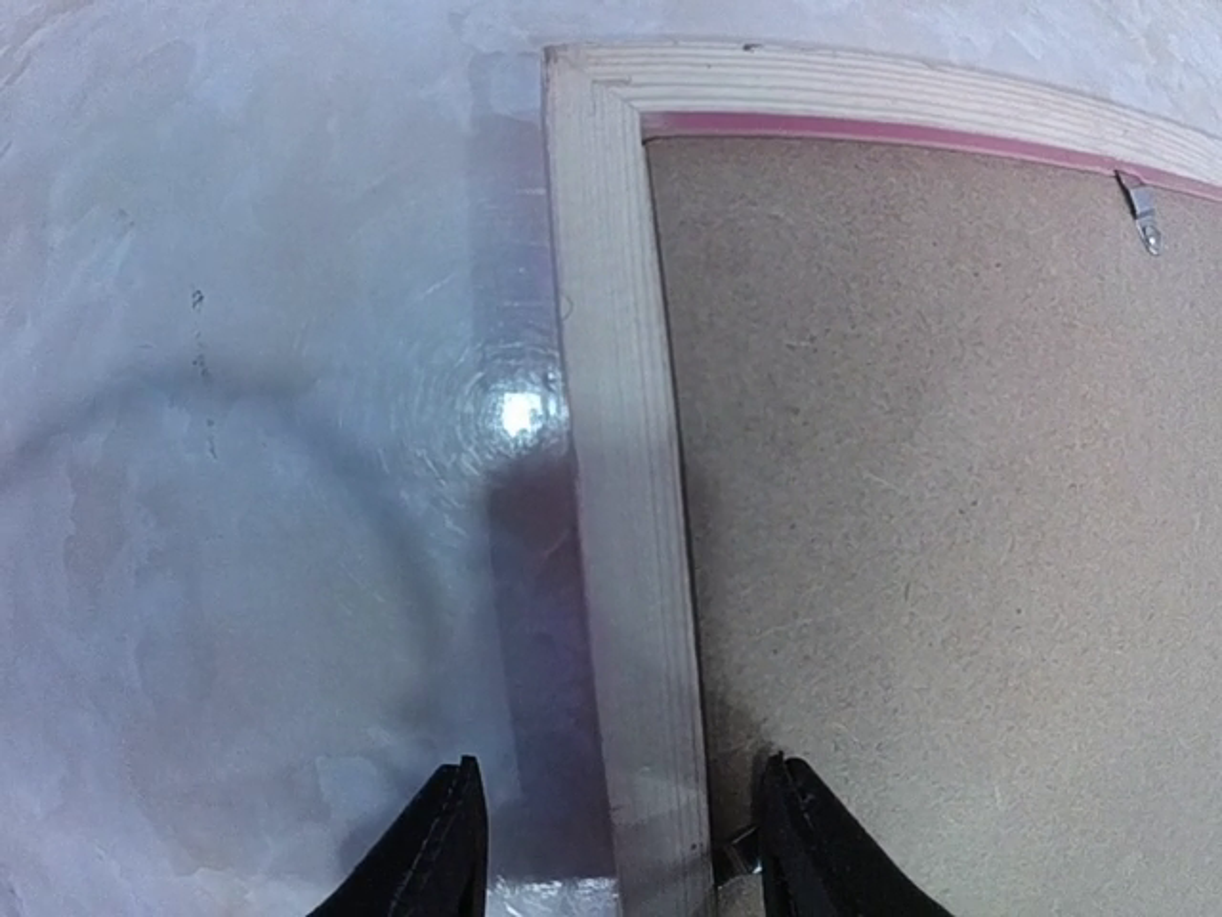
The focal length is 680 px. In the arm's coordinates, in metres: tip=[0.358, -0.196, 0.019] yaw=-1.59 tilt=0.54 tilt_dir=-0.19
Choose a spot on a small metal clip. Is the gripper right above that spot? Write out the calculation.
Small metal clip: pixel (1138, 191)
Spot straight below the gripper: (621, 793)
Error right in the picture ≈ 0.119 m
Error up in the picture ≈ 0.109 m
Picture right, in the arm's axes = (cos(yaw), sin(yaw)) = (cos(-1.59), sin(-1.59)) = (-0.019, -1.000)
Picture up, in the arm's axes = (-sin(yaw), cos(yaw)) = (1.000, -0.019)
Move = error right × picture right + error up × picture up = 0.119 × (-0.019, -1.000) + 0.109 × (1.000, -0.019) = (0.107, -0.121) m
Goal = tip + move = (0.358, -0.196) + (0.107, -0.121) = (0.465, -0.317) m
Length of the move = √(0.107² + (-0.121)²) = 0.162 m
Lined up (within 0.02 m)? 0.162 ≥ 0.02, so no
